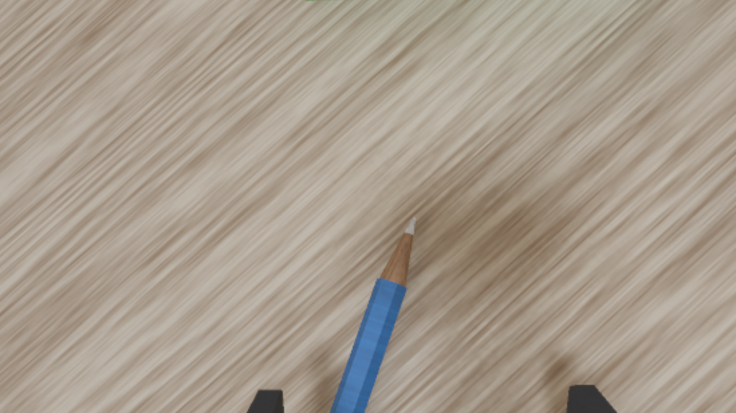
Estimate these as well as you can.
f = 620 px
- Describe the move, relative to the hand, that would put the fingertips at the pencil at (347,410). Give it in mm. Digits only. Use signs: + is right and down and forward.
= [-21, 24, 33]
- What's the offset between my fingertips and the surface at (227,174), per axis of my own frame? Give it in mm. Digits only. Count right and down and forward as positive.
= [-65, -35, 90]
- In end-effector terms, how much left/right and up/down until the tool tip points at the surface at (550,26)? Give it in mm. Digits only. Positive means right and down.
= [48, -84]
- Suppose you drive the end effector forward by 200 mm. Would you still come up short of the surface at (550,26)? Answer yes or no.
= no
